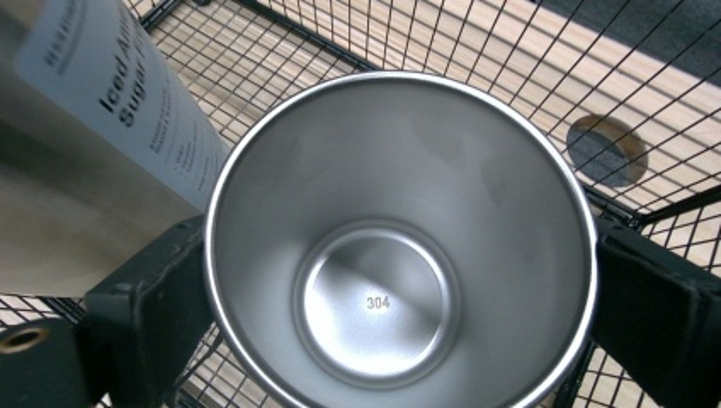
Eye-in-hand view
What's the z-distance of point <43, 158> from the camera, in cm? 7
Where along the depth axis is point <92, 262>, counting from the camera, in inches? 4
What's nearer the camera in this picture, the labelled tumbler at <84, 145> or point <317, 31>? labelled tumbler at <84, 145>
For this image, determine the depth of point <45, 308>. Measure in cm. 18
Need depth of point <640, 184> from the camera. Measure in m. 0.20
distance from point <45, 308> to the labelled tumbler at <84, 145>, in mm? 162
